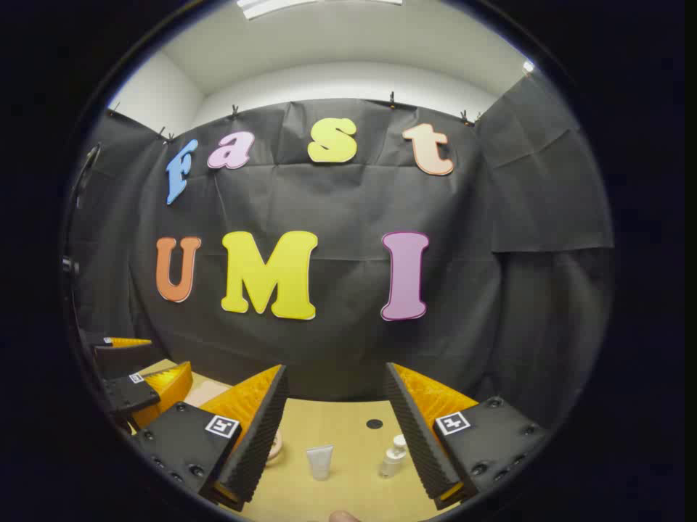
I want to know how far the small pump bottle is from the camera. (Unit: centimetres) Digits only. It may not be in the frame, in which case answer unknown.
42.1
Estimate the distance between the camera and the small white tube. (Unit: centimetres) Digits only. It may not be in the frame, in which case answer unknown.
33.4
